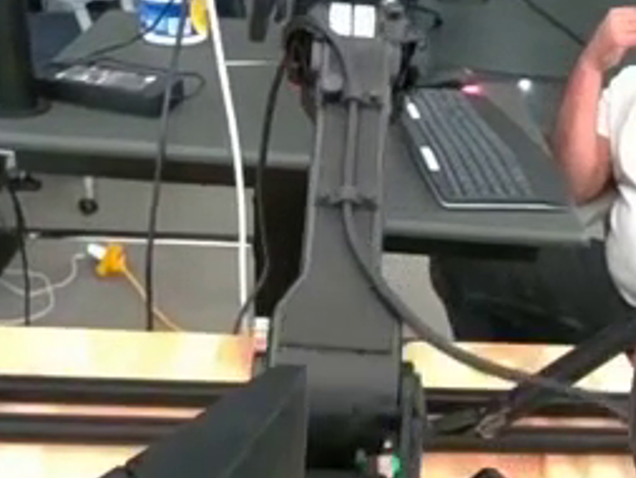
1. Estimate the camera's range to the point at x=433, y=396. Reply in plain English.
From the viewpoint of this photo, the point at x=433, y=396 is 0.810 m away.
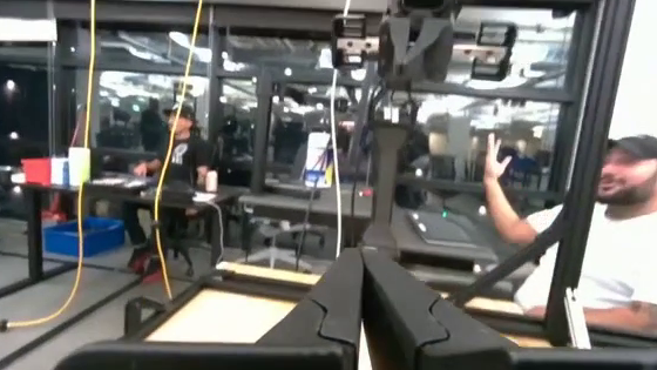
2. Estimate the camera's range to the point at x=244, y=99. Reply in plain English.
From the viewpoint of this photo, the point at x=244, y=99 is 3.555 m away.
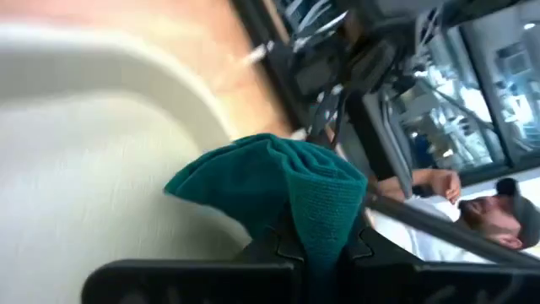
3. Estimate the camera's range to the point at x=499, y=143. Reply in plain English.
From the viewpoint of this photo, the point at x=499, y=143 is 2.738 m away.
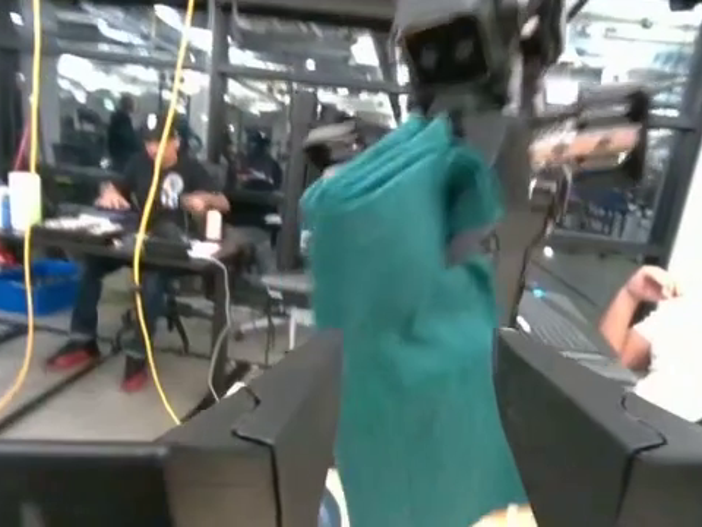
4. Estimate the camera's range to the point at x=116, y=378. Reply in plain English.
From the viewpoint of this photo, the point at x=116, y=378 is 2.350 m away.
